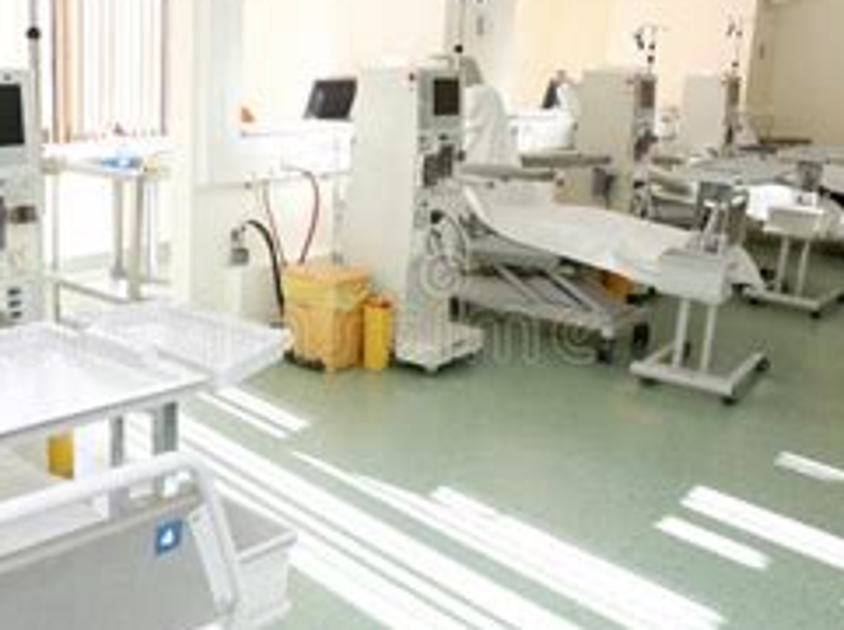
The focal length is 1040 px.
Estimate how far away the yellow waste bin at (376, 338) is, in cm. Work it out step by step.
Endpoints: (378, 295), (378, 371)
Physical span ≈ 34.0 cm
Span in the image = 371 - 295 = 76 px
Depth = focal length × physical span / span in the image = 1040 × 34.0 / 76 = 465.3 cm
